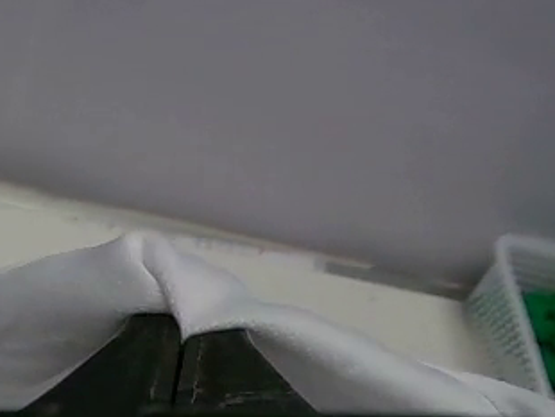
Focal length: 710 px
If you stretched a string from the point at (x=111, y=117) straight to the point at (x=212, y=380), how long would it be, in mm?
About 563 millimeters
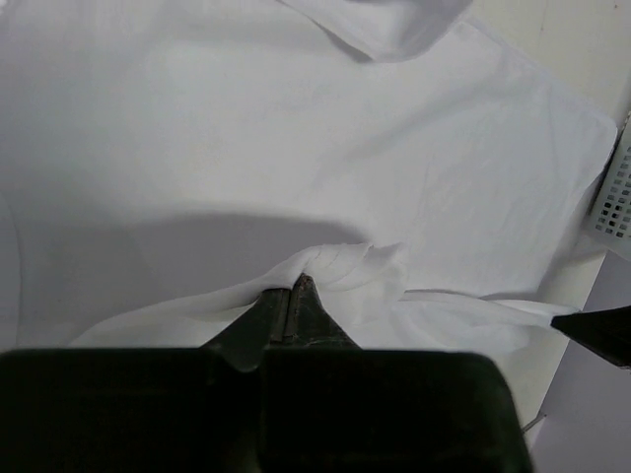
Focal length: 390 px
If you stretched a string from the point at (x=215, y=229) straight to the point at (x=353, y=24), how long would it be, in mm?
About 134 millimeters
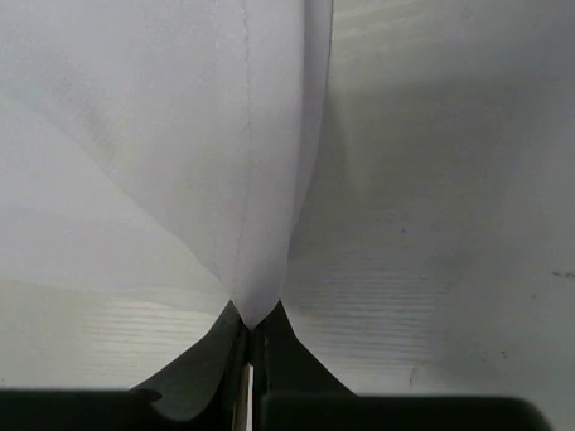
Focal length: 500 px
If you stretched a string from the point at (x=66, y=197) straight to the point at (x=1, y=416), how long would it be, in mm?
About 128 millimeters
